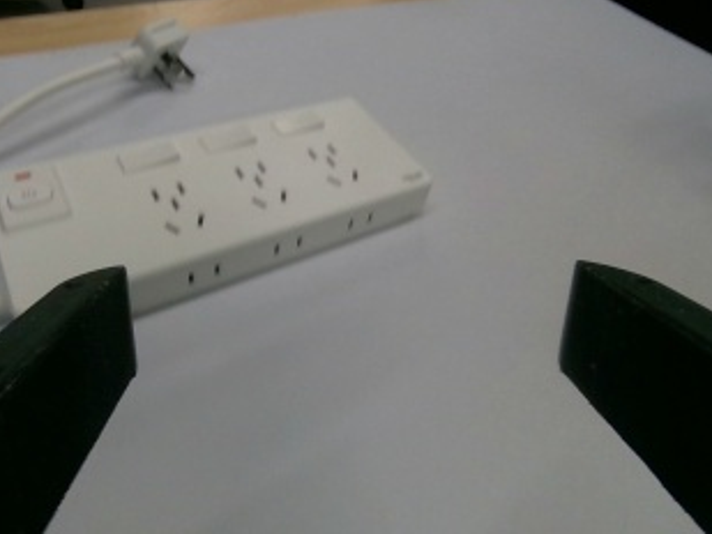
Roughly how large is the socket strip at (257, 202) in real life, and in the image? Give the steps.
Actual span ≈ 21.0 cm
Edges: (0, 257), (419, 168)
Span in pixels = √((419 − 0)² + (257 − 168)²) = 428 px
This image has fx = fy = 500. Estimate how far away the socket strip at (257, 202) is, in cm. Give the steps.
Distance from the camera = focal length × actual span / span in pixels = 500 × 21.0 / 428 = 24.5 cm
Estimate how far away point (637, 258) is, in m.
0.29
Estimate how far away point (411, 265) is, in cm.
26.4
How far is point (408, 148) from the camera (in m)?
0.33
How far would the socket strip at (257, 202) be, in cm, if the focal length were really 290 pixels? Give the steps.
Distance from the camera = focal length × actual span / span in pixels = 290 × 21.0 / 428 = 14.2 cm
